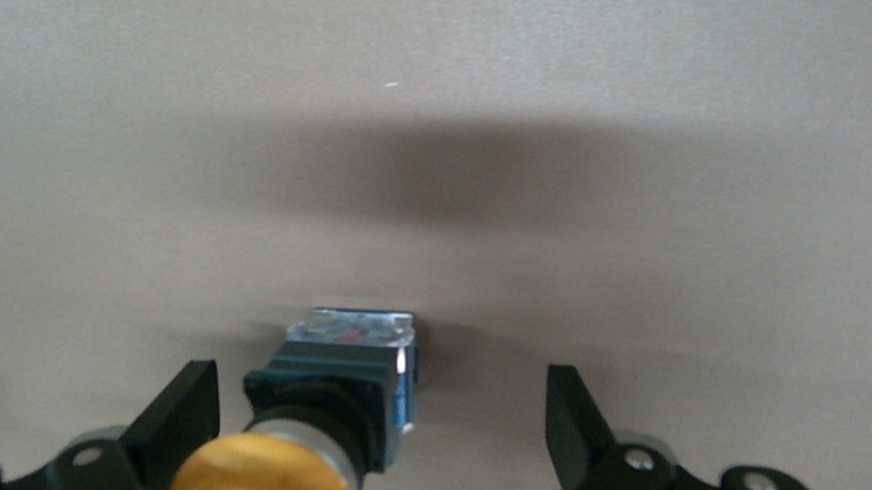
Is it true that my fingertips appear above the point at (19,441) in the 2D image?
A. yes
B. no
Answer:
A
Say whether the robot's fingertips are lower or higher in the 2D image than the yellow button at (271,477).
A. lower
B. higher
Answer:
B
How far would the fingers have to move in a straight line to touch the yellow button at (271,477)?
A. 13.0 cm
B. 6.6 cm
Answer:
B
